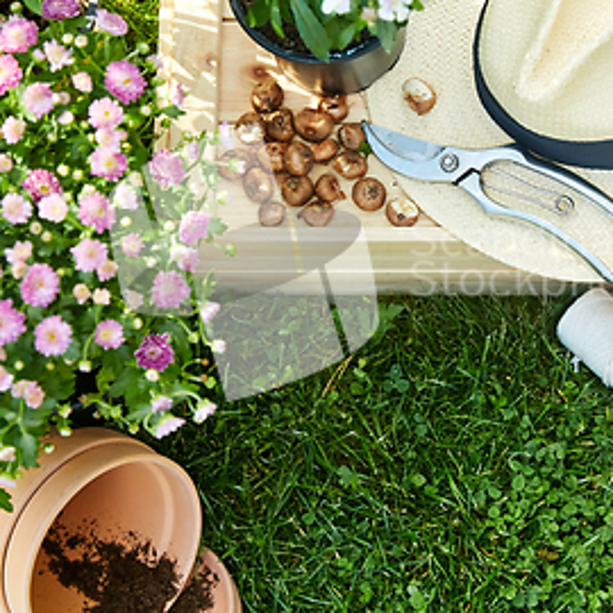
Operator: Is the garden tool at (505, 185) less than 30 inches from the camera?
[A] No
[B] Yes
Robot: A
Operator: How far does the wooden crate at (287, 246) sit from the garden tool at (505, 185)?
[A] 10.1 inches
[B] 6.2 inches
[C] 2.4 inches
[D] 3.8 inches
Robot: B
Operator: The wooden crate at (287, 246) or the spot at (126, 298), which one's closer?
[A] the spot at (126, 298)
[B] the wooden crate at (287, 246)
Robot: A
